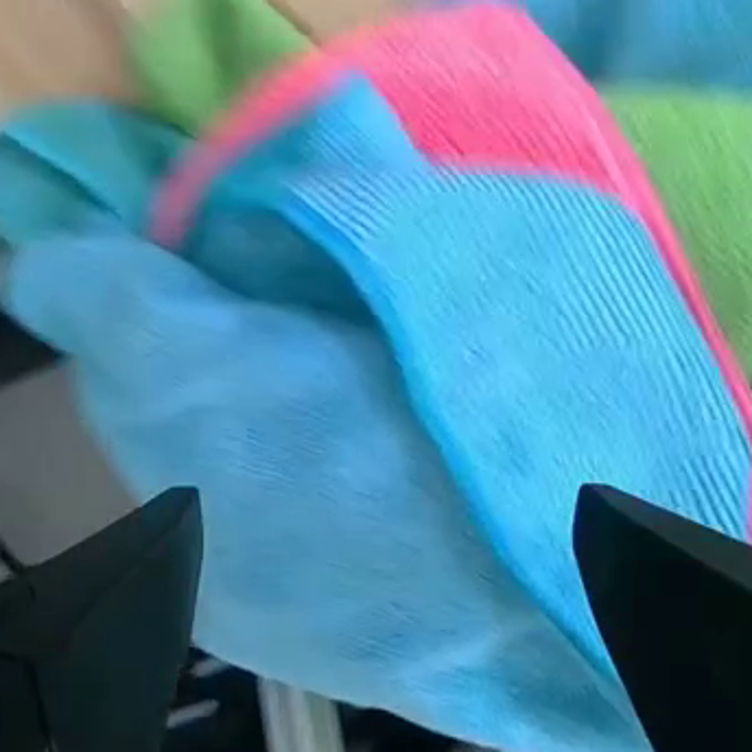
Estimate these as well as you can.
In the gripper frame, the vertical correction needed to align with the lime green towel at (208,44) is 78 mm up.
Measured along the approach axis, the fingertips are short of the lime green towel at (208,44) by 131 mm.
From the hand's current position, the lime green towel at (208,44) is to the left.
